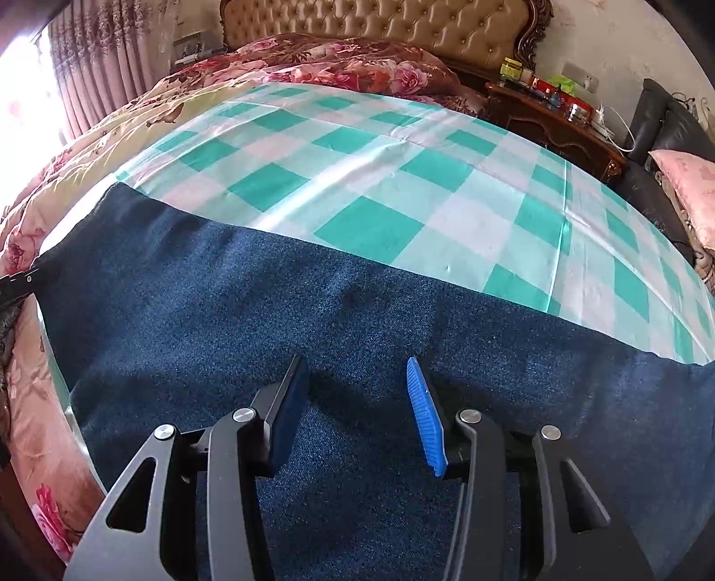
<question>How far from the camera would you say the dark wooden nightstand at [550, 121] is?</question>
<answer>About 62.2 cm</answer>
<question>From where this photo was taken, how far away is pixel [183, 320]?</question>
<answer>About 14.1 cm</answer>
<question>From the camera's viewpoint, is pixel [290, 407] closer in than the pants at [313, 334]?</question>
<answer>Yes</answer>
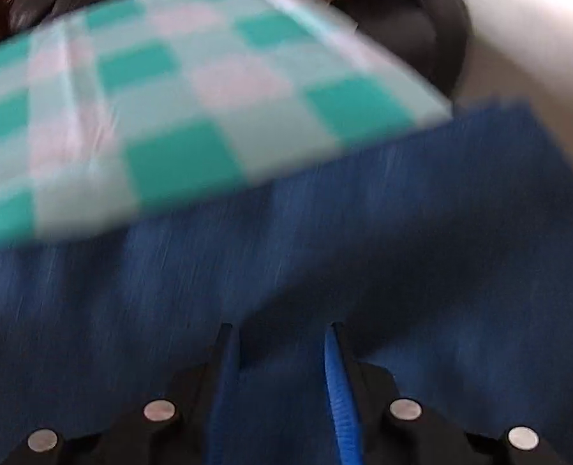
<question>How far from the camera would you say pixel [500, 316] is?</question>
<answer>About 12.4 cm</answer>
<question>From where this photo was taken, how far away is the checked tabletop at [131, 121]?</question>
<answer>About 21.9 cm</answer>
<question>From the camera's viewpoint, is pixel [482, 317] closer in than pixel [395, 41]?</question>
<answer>Yes</answer>
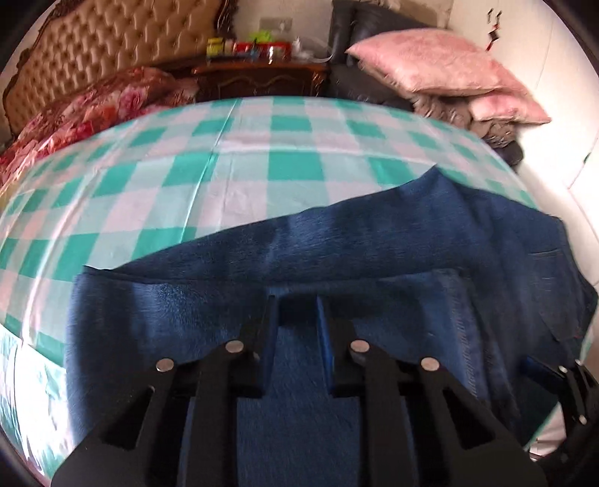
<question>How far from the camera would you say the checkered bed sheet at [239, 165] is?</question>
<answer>About 23.6 cm</answer>
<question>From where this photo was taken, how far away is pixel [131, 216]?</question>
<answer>About 18.5 cm</answer>
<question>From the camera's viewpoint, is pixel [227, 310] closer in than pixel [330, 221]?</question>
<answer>Yes</answer>
